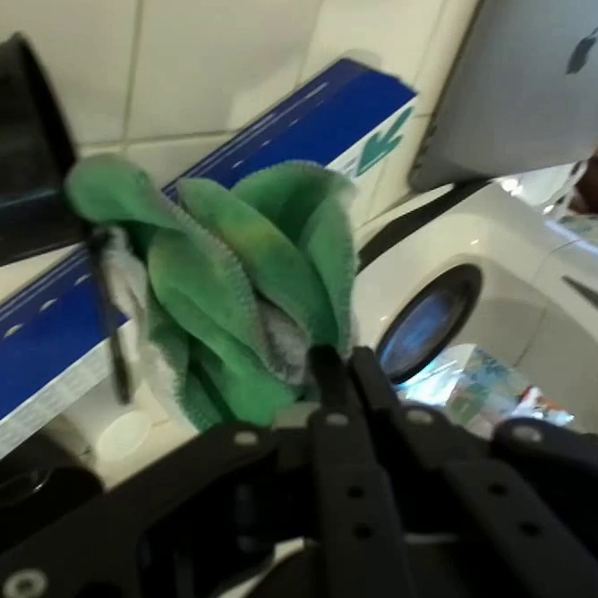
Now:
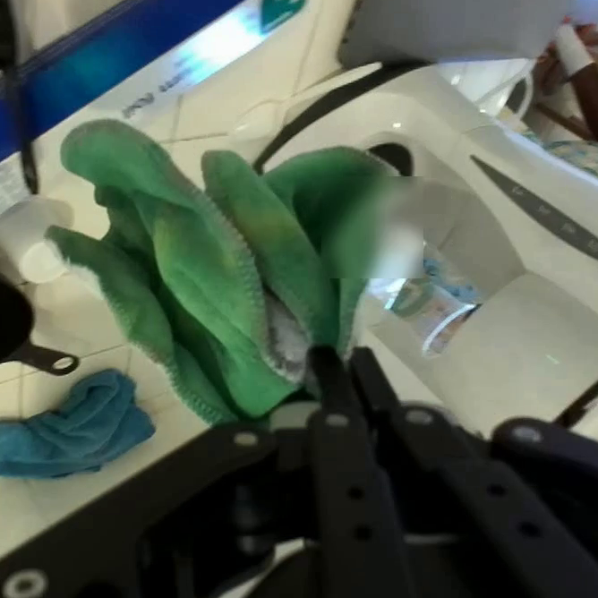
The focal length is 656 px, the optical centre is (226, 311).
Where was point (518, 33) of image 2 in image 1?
[571, 138]
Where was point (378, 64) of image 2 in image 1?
[450, 185]
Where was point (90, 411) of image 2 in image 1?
hidden
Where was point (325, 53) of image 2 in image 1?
[396, 180]
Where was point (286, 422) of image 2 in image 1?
on the gripper
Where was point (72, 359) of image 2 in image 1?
hidden
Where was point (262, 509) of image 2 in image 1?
on the gripper
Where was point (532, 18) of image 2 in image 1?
[584, 123]
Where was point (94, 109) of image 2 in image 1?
hidden
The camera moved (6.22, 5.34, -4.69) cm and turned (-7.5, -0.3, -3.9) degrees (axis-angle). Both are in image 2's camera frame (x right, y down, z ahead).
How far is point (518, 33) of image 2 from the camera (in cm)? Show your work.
Same point in image 1: (571, 138)
Lens distortion: small
Corrected for the turn = (571, 138) rotated by (7.5, 0.3, 3.9) degrees = (605, 67)
Disparity in x = 605 − 518 = 87 px
Pixels from centre = 605 − 226 = 379 px
Depth = (focal length × move right − pixels from centre × move ahead) ÷ disparity = (656 × 6.22 − 379 × (-4.69)) ÷ 87 = (4080.32 − (-1777.51)) ÷ 87 = 5857.83 ÷ 87 = 67.3 cm
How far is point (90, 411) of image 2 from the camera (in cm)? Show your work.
Same point in image 1: hidden, so can't triangulate
Estimated depth ≈ 64.9 cm
